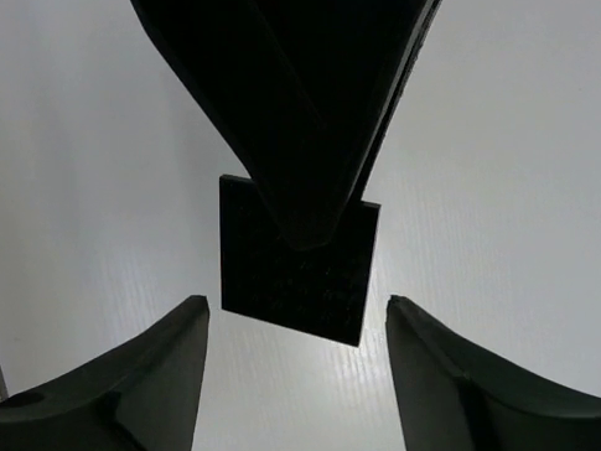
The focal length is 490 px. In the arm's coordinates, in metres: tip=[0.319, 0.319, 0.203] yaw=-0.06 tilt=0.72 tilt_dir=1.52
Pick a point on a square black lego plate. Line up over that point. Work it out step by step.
Square black lego plate: at (310, 291)
Where the gripper would land: (297, 304)
Gap right in the image ≈ 0.004 m
Gap up in the image ≈ 0.004 m
Image right, in the arm's axes = (cos(yaw), sin(yaw)) = (cos(-0.06), sin(-0.06)) = (0.998, -0.060)
Image up, in the arm's axes = (-sin(yaw), cos(yaw)) = (0.060, 0.998)
Move = gap right × image right + gap up × image up = 0.004 × (0.998, -0.060) + 0.004 × (0.060, 0.998) = (0.004, 0.004) m
New position = tip + move = (0.319, 0.319) + (0.004, 0.004) = (0.323, 0.323) m
Length of the move = √(0.004² + 0.004²) = 0.006 m
Lined up before the move (within 0.02 m)? 0.006 < 0.02, so yes
